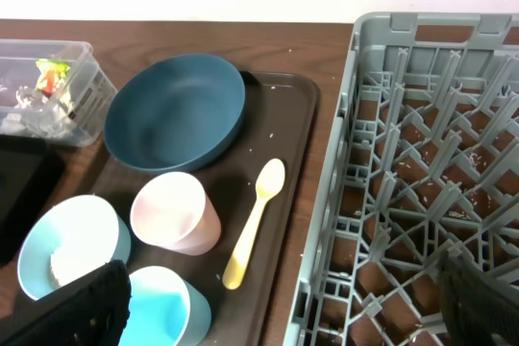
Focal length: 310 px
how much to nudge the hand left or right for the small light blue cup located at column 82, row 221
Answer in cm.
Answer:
Estimate: 24 cm left.
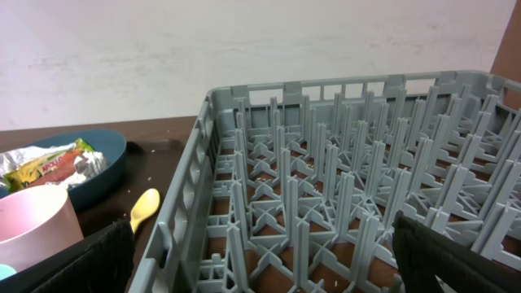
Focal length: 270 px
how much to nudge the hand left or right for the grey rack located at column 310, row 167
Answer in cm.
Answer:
Estimate: 8 cm right.
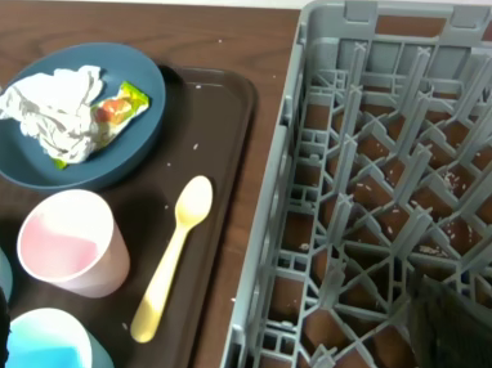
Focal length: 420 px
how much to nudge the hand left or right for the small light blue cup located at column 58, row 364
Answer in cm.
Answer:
Estimate: 12 cm left.
